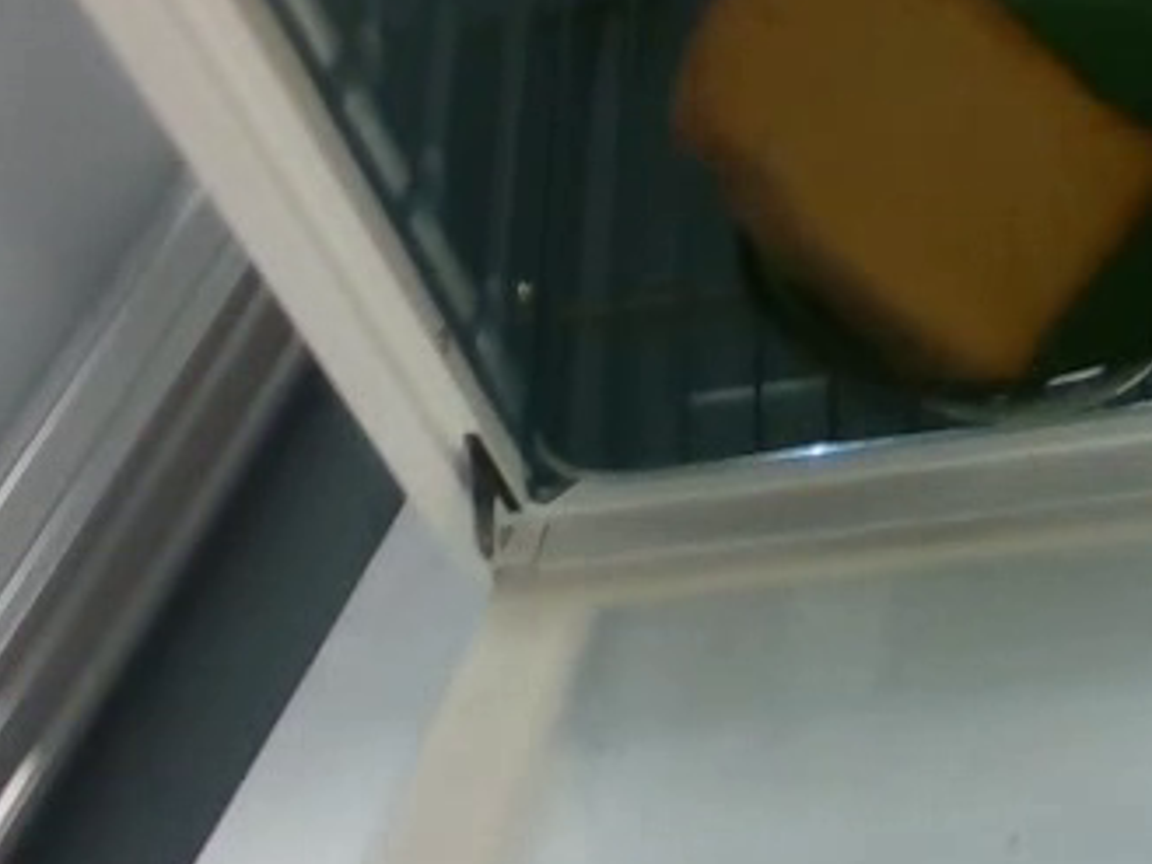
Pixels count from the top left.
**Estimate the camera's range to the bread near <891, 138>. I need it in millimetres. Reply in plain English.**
The bread near <891, 138> appears at a camera distance of 600 millimetres.

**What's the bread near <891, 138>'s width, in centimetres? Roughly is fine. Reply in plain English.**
Side to side, the width of the bread near <891, 138> is about 13 centimetres.

